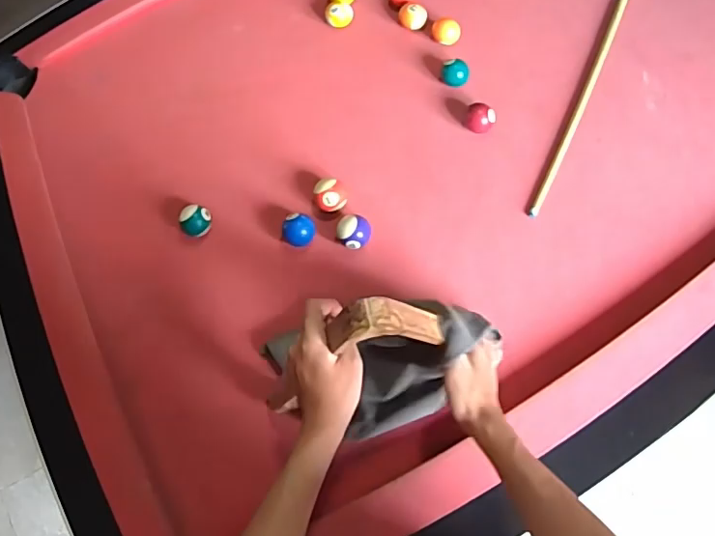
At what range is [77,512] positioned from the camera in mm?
661

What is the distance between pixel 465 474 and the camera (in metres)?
0.665

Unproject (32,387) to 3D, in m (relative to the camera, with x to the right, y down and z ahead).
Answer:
(-0.447, 0.170, 0.724)

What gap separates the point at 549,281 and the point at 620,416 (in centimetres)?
20.4

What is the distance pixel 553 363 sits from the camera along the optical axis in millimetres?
738

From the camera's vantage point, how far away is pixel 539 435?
0.663m

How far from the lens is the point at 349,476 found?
0.652m

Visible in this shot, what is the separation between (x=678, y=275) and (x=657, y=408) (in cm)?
19.5

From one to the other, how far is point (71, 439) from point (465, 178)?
2.130 feet

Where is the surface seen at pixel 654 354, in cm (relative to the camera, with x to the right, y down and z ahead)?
(38.5, 11.3, 69.4)

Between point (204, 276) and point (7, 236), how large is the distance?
1.134 feet

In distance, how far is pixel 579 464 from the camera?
636 millimetres

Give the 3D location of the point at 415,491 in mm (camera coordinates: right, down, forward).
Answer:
(69, 259, 655)

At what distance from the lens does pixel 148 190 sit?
85.1 cm

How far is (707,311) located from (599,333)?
15.8 centimetres

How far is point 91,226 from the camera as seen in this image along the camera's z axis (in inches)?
32.55

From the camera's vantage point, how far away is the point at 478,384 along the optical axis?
59.4cm
